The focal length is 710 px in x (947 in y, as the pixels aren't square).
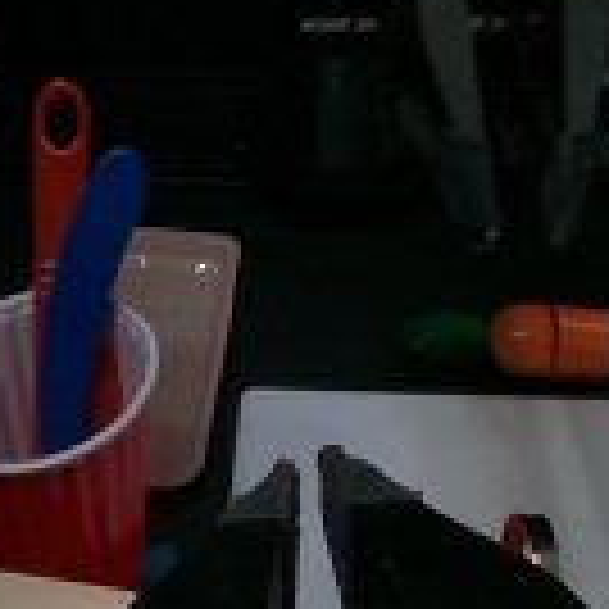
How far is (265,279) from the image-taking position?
1.759 ft

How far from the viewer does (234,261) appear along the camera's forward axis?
0.531m

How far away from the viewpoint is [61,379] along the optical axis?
31.3 centimetres

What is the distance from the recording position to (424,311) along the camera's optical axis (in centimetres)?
51.0

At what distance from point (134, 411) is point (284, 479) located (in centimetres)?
15.9

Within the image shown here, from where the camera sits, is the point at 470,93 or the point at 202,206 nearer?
the point at 470,93

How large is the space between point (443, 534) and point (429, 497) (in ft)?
0.973

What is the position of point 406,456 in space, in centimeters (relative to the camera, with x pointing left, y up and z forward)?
(-5.9, -6.6, 40.9)

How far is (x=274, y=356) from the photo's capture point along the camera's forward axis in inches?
18.63

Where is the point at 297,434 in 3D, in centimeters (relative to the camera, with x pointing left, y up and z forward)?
(0.4, -5.8, 42.0)

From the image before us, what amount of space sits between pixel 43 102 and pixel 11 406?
0.105 meters

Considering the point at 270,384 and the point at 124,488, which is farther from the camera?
the point at 270,384

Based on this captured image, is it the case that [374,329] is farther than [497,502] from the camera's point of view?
Yes

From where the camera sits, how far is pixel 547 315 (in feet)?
1.464

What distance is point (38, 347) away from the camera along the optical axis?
1.040 feet

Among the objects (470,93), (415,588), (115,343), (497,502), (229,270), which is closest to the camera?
(415,588)

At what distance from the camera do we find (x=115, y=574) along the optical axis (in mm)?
301

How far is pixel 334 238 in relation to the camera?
57.5 cm

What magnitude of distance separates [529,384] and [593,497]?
80 millimetres

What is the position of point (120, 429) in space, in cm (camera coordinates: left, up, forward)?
(7.0, -3.6, 26.7)

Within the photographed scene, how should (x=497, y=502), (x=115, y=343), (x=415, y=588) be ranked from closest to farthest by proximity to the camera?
(x=415, y=588)
(x=115, y=343)
(x=497, y=502)

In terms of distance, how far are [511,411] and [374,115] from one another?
232 millimetres
